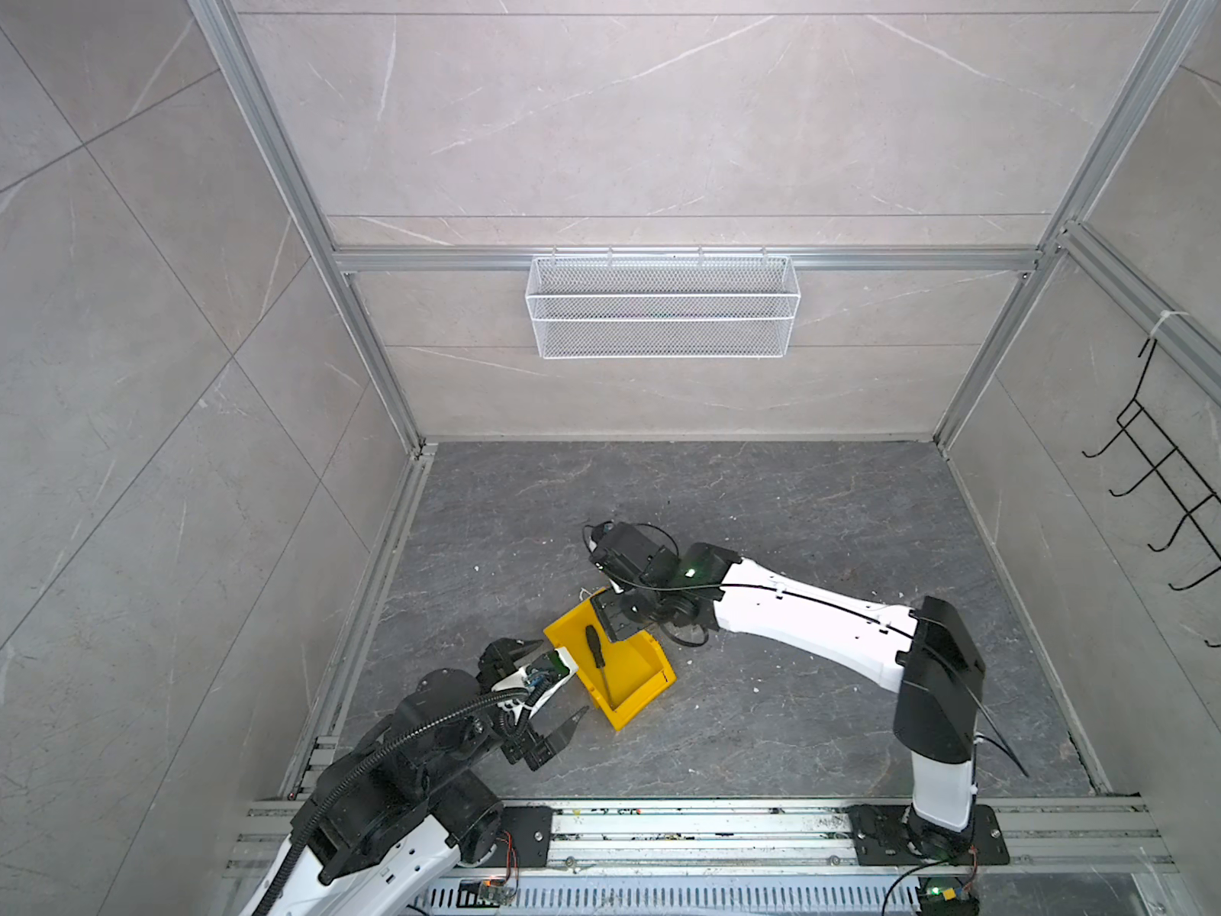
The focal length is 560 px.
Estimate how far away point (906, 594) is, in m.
0.995
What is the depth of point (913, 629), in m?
0.480
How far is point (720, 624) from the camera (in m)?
0.575
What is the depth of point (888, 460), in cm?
120.5
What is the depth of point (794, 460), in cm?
120.4
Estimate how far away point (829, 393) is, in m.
1.193
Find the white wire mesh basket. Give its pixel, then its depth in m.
(586, 304), 0.924 m
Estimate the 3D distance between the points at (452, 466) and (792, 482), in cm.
72.1
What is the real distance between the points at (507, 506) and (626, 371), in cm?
36.4
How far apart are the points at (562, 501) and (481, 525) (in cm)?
16.2
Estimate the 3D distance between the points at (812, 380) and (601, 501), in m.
0.504
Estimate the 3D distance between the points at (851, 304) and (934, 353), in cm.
22.8
